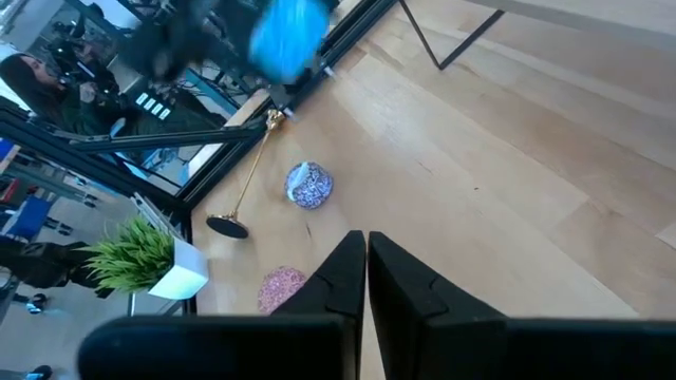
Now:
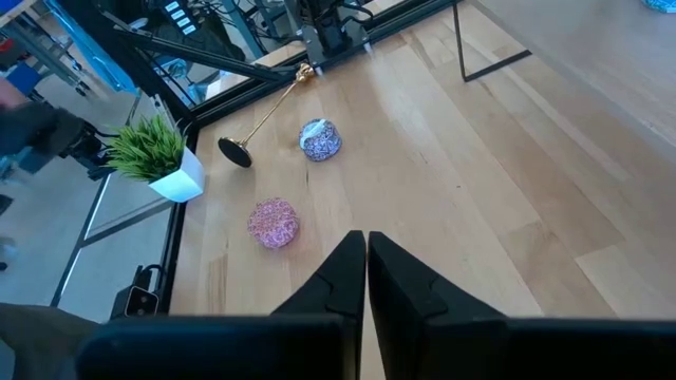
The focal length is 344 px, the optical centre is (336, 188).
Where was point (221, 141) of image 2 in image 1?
[209, 221]
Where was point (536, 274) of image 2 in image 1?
[614, 271]
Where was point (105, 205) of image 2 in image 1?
[139, 305]
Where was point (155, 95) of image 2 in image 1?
[135, 194]
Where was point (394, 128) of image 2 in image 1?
[382, 145]
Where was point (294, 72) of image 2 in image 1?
[263, 122]
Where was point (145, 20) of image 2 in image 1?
[123, 120]
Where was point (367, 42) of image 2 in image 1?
[326, 66]
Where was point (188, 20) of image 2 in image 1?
[161, 106]
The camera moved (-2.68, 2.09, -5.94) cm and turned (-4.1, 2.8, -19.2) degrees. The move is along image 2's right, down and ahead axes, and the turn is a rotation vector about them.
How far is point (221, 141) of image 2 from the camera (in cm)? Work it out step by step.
Match in image 1: (209, 221)
Lens distortion: small
With the camera's turn undone = (209, 221) rotated by (4.1, -2.8, 19.2) degrees = (190, 150)
Disparity in x = 190 − 221 = -31 px
Pixels from centre = 190 − 336 = -146 px
Depth = (focal length × move right − pixels from centre × move ahead) / disparity = (344 × (-2.68) − (-146) × (-5.94)) / (-31) = (-921.92 − 867.24) / (-31) = -1789.16 / (-31) = 57.7 cm
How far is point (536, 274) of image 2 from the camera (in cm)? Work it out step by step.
Match in image 1: (614, 271)
Lens distortion: small
With the camera's turn undone = (614, 271) rotated by (4.1, -2.8, 19.2) degrees = (546, 322)
Disparity in y = 322 − 274 = 48 px
Pixels from centre = 322 − 188 = 134 px
Depth = (focal length × move down − pixels from centre × move ahead) / disparity = (344 × 2.09 − 134 × (-5.94)) / 48 = (718.96 − (-795.96)) / 48 = 1514.92 / 48 = 31.6 cm
